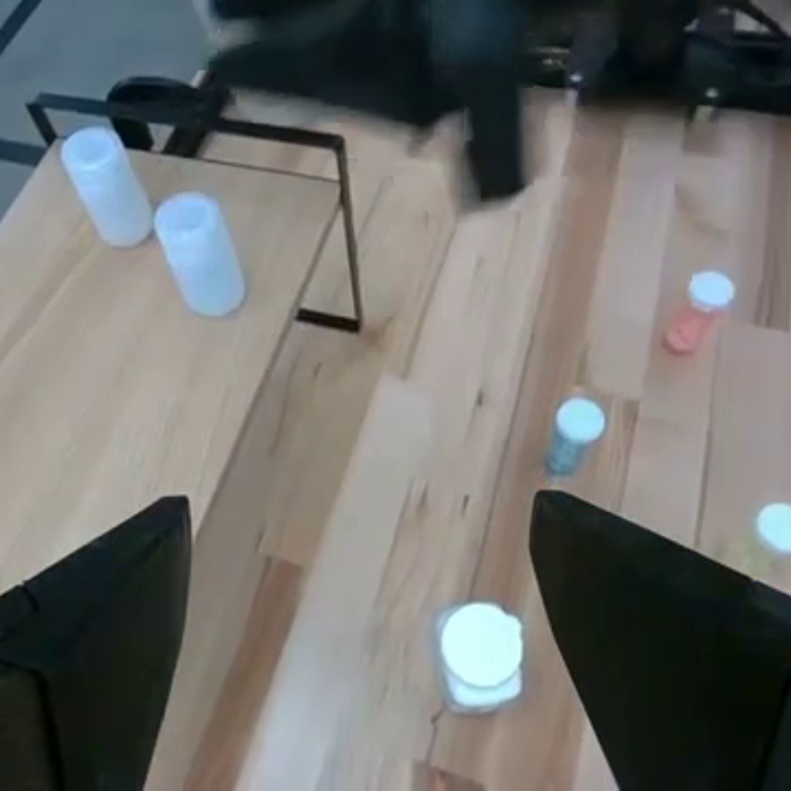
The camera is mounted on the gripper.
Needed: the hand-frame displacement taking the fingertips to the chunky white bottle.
Right by 7.9 cm, then down by 17.7 cm, then forward by 18.5 cm
